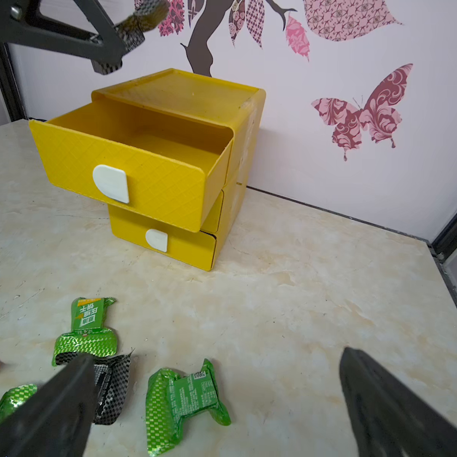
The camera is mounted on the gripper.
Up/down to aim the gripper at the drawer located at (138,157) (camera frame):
up
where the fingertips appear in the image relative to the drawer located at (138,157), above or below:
below
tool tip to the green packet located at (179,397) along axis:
10.0 cm
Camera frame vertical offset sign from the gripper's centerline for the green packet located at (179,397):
down
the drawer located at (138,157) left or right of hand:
left
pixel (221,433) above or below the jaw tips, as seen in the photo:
below
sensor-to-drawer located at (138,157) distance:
22.9 cm
